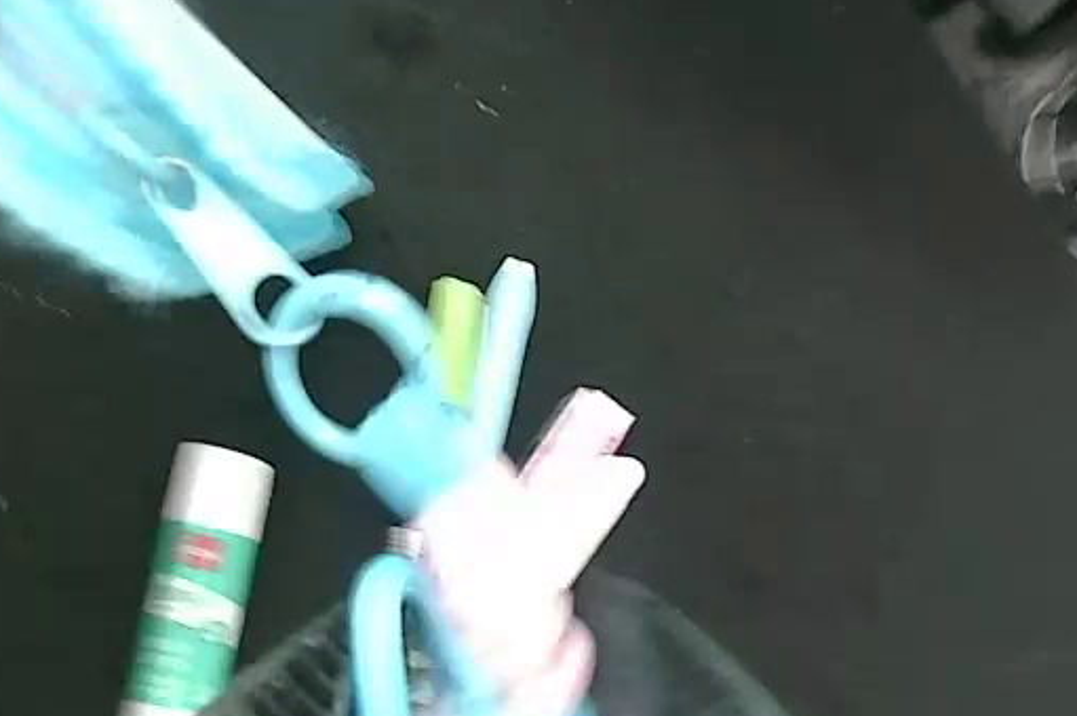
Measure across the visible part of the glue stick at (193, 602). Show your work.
True size ≈ 2.8 cm
Endpoints: (147, 592), (246, 614)
Size in the image = √((246 - 147)² + (614 - 592)²) = 101 px
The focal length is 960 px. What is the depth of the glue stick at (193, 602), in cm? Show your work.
Depth = focal length × true size / size in the image = 960 × 2.8 / 101 = 26.6 cm
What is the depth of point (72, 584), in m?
0.260
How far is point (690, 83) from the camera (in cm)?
35.6
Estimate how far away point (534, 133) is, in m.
0.331
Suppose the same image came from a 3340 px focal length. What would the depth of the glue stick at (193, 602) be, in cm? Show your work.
Depth = focal length × true size / size in the image = 3340 × 2.8 / 101 = 92.6 cm
